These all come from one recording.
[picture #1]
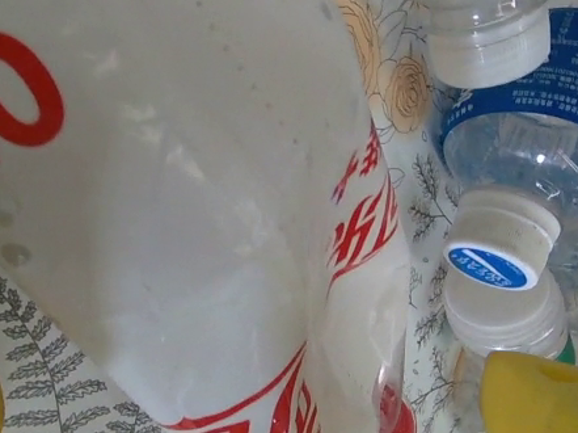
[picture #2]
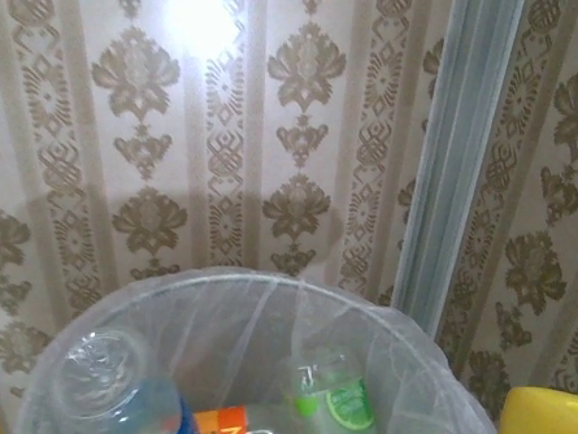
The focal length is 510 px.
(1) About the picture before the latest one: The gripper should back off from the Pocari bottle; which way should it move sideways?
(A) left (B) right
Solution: (A) left
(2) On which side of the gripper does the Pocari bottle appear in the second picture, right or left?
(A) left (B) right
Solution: (A) left
